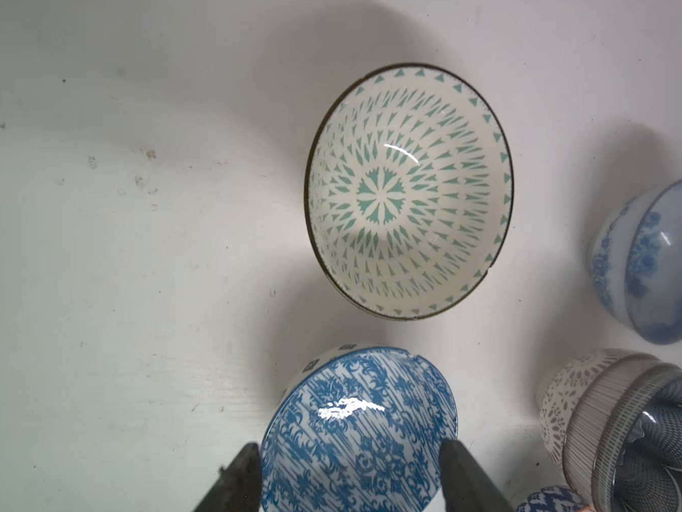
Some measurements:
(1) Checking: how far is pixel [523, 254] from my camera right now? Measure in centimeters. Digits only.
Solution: 26.6
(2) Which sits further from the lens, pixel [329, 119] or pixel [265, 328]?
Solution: pixel [265, 328]
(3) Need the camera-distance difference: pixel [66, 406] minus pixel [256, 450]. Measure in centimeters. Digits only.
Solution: 10.5
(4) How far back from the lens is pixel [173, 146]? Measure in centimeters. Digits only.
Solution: 19.0
